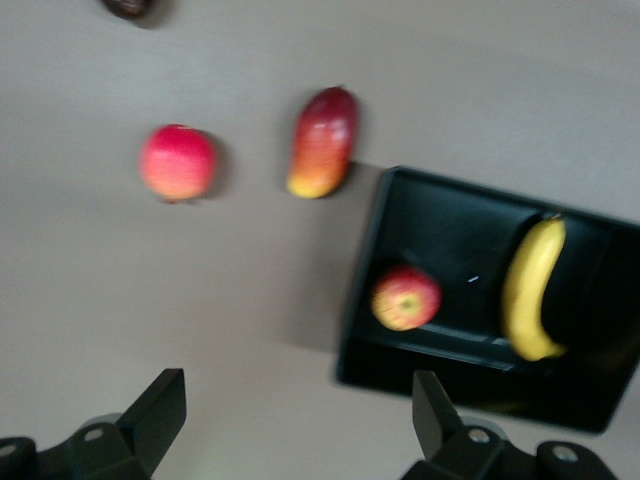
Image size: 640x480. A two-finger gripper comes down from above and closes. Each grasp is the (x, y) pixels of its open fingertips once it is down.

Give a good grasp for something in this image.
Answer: [[284, 136], [360, 151]]

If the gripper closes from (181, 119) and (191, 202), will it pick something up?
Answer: Yes

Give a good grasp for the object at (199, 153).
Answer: [[170, 119], [192, 202]]

